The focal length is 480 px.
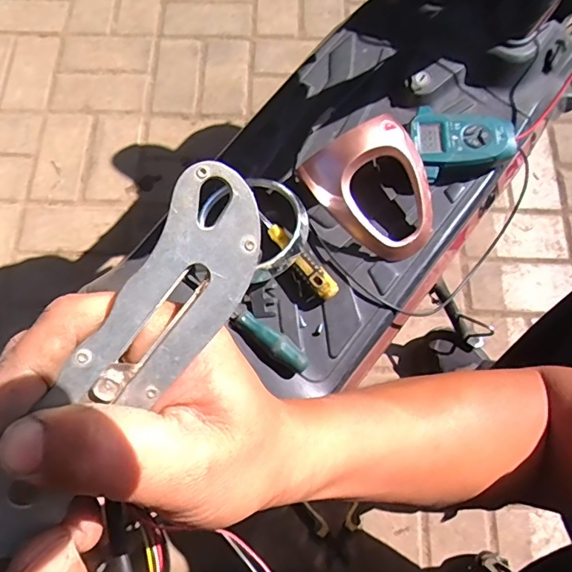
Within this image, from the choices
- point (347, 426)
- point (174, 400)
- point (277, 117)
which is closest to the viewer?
point (174, 400)

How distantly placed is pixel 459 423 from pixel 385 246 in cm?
24.1

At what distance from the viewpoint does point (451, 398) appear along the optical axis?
0.911 ft

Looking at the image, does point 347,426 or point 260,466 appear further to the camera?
point 347,426

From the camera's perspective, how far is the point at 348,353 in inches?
18.29

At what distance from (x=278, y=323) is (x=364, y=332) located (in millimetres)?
86

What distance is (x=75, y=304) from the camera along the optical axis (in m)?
0.142

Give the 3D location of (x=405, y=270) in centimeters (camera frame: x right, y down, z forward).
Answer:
(12.3, -1.6, 48.8)

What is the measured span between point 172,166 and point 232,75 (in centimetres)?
23.4

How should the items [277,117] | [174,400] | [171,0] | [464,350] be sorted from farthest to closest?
[171,0], [464,350], [277,117], [174,400]

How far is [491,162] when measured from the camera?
0.490m

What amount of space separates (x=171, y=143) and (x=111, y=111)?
0.469 feet

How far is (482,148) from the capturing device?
486 millimetres

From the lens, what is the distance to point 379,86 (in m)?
0.528

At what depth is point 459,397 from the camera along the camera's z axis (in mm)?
280

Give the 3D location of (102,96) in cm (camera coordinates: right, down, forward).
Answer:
(-36.3, -37.6, 94.4)

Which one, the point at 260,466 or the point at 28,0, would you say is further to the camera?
the point at 28,0

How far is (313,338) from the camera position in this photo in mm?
471

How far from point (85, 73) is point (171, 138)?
0.774 ft

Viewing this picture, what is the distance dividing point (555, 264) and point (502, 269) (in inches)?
3.87

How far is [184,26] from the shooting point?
3.276 ft

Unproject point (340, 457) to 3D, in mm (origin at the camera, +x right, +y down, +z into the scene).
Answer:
(24, 76, 212)

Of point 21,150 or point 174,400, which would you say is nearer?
point 174,400
